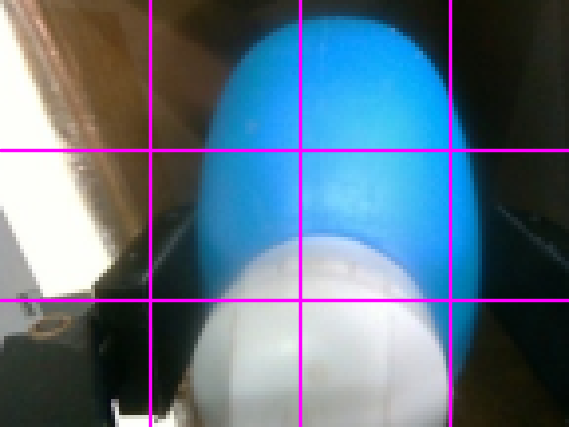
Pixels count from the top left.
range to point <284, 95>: 3.1 in
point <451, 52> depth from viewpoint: 7.5 in
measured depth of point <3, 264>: 45.4 in
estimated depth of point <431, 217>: 2.8 in
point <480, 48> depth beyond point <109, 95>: 2.4 in
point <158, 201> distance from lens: 3.2 in
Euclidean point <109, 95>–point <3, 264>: 50.1 in
